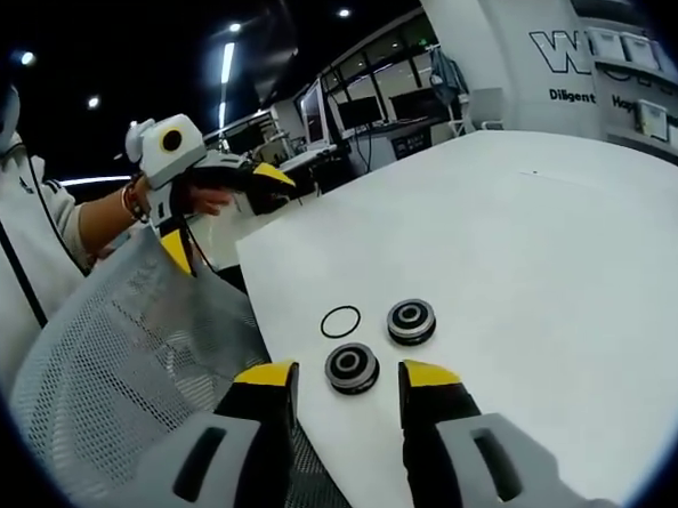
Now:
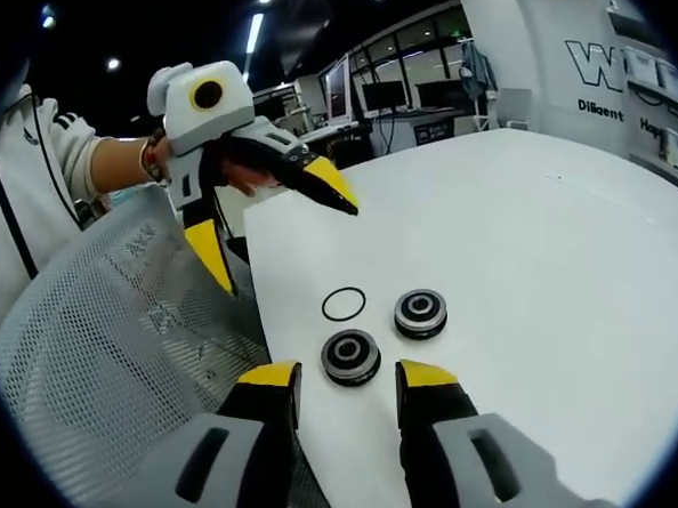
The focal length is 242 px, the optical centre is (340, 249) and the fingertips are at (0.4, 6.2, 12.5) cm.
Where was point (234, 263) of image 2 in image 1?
[233, 295]
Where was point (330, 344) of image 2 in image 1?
[331, 358]
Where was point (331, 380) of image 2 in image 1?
[335, 390]
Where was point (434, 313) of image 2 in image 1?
[422, 320]
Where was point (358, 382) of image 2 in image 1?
[360, 389]
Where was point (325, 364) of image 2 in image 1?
[329, 376]
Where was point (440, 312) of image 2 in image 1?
[428, 318]
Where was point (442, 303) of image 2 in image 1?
[430, 310]
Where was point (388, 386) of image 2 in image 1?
[388, 392]
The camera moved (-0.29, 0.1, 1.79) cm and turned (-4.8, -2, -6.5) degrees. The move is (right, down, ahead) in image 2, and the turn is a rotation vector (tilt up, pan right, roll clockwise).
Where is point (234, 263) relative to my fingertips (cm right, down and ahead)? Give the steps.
Same point in image 1: (233, 295)
Lens distortion: small
With the camera's turn undone = (233, 295) rotated by (4.8, 2, 6.5) degrees = (241, 262)
Parallax in x = 241 − 234 = 7 px, too small to triangulate
Depth by eye ≈ 33.7 cm
Right of the camera ≈ -15.7 cm
Down from the camera ≈ 2.0 cm
From the fingertips = (right, down, depth) − fingertips = (-15.7, 2.0, 33.7) − (0.4, 6.2, 12.5) = (-16.1, -4.2, 21.2) cm
Between the fingers? no
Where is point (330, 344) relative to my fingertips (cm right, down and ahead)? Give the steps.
Same point in image 1: (331, 358)
Lens distortion: too large to triangulate
Depth by eye ≈ 17.4 cm
Right of the camera ≈ -0.7 cm
Down from the camera ≈ 7.2 cm
From the fingertips = (right, down, depth) − fingertips = (-0.7, 7.2, 17.4) − (0.4, 6.2, 12.5) = (-1.1, 1.0, 4.9) cm
Between the fingers? no
